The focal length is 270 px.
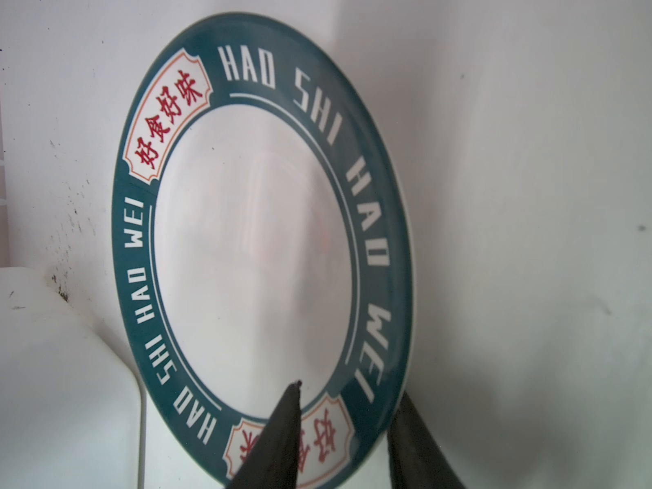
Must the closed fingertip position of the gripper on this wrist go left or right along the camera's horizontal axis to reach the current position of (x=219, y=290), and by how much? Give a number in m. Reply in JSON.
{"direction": "left", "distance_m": 0.059}

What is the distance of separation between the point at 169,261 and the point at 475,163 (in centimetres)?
16.2

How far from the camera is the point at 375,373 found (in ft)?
0.263

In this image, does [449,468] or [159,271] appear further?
[159,271]

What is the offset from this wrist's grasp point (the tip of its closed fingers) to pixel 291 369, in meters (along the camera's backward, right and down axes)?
(-0.023, -0.020, 0.000)

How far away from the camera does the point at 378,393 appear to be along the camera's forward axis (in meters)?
0.079

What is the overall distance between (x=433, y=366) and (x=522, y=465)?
0.032 metres

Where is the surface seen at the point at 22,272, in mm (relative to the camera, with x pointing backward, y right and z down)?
(-293, -298, 25)

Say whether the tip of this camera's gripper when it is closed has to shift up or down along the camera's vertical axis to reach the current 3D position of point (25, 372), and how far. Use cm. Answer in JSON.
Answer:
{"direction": "down", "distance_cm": 2.3}

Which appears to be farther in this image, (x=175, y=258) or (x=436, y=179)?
(x=175, y=258)

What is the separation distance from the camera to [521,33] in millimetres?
63

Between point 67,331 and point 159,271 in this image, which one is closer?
point 159,271

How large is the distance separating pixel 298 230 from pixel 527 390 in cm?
8.8

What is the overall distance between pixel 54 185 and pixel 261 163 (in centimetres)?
28.4

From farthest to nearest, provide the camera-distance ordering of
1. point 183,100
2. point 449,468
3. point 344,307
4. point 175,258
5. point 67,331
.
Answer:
1. point 67,331
2. point 175,258
3. point 183,100
4. point 344,307
5. point 449,468

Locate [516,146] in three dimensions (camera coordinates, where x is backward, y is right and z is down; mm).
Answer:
(-66, 49, -24)

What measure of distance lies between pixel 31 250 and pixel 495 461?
0.484 metres

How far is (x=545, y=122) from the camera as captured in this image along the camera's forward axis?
62mm

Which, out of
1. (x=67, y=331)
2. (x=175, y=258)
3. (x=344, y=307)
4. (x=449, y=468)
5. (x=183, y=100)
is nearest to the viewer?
(x=449, y=468)

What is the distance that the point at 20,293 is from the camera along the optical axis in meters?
0.253

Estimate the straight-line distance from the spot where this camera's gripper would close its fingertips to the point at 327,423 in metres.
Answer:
0.012

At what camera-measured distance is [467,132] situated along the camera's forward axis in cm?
7.2

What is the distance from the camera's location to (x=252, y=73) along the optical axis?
0.335 feet

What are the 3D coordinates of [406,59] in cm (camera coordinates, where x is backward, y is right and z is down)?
(-8.0, 2.5, -5.2)

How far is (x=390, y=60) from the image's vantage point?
0.274 ft

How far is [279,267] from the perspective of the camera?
0.119 meters

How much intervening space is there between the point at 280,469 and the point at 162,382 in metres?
0.125
